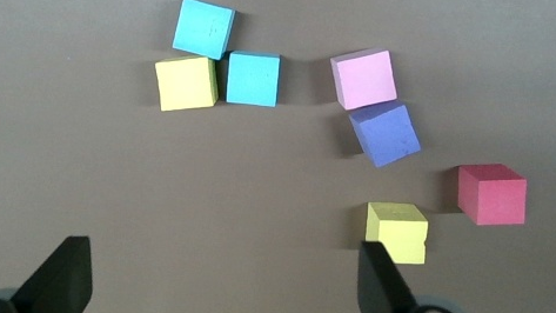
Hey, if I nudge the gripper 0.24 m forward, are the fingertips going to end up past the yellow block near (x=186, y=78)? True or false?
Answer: false
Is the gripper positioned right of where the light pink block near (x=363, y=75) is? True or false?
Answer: false
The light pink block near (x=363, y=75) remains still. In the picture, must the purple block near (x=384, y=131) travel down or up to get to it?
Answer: up
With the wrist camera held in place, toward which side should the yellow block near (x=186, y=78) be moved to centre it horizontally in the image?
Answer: right
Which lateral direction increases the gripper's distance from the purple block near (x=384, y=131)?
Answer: left
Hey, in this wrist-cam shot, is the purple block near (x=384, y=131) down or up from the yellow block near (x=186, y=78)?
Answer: down
